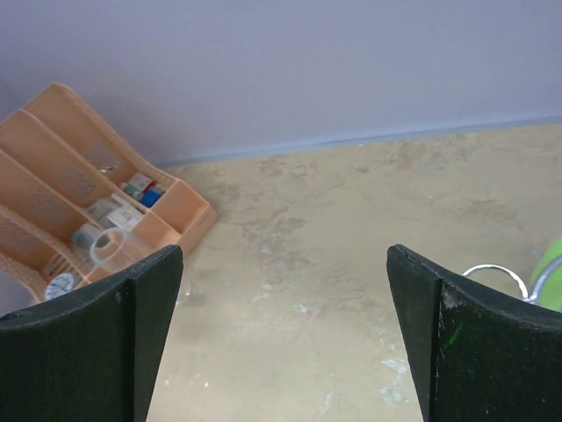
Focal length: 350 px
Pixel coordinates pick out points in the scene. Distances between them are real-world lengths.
Can you estimate how far the spot at x=250, y=347 is from the spot at x=407, y=262? Straight line: 0.455 meters.
Relative to the camera, is the spot at x=405, y=80 nearer than the spot at x=315, y=168? True or false? true
Give me the range from the camera to the spot at x=37, y=284. Depth: 0.669 meters.
Compare the spot at x=250, y=347 with the orange plastic file organizer seen at x=78, y=176: which one is closer to the camera? The spot at x=250, y=347 is the nearer one.
Between the spot at x=407, y=262 and the spot at x=292, y=154, what's closest to the camera? It's the spot at x=407, y=262.
